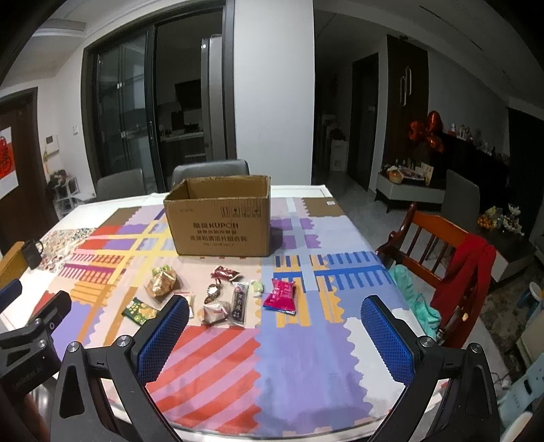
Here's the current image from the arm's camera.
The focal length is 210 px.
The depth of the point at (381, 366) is 0.8 ft.
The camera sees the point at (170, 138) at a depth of 10.3 ft.
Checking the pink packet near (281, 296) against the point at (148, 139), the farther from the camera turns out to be the point at (148, 139).
